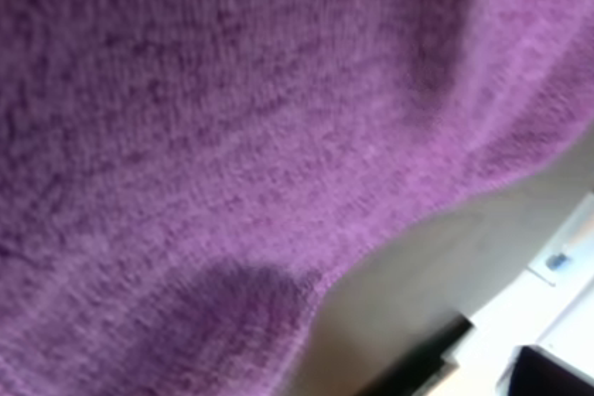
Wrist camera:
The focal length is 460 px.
> left or right to line up w/ the purple cloth located at (164, 123)? Answer in a sentence.
To grasp the purple cloth located at (164, 123), the jaws have to slide left.
> Give the depth of the purple cloth located at (164, 123) relative to the camera. (in centimetres) Answer in a sentence.
Seen from the camera, the purple cloth located at (164, 123) lies at a depth of 6.8 cm.
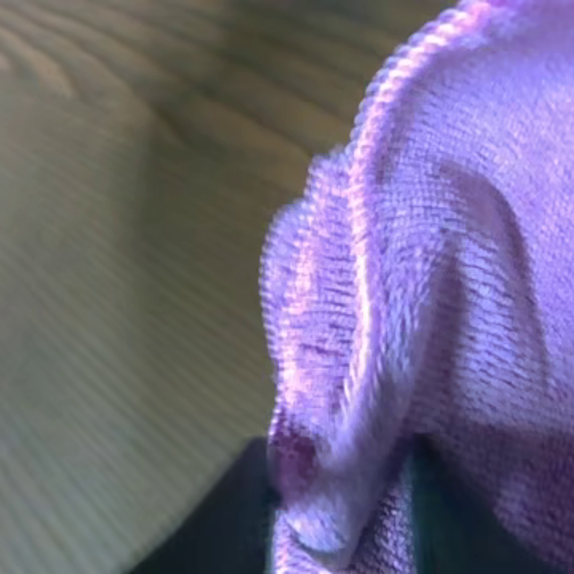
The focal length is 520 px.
> left or right to line up w/ the purple cloth located at (555, 286)? Answer in a sentence.
To grasp the purple cloth located at (555, 286), the jaws have to slide right.
> Give the depth of the purple cloth located at (555, 286) relative to the camera. (in centimetres) Answer in a sentence.
Seen from the camera, the purple cloth located at (555, 286) lies at a depth of 12.5 cm.
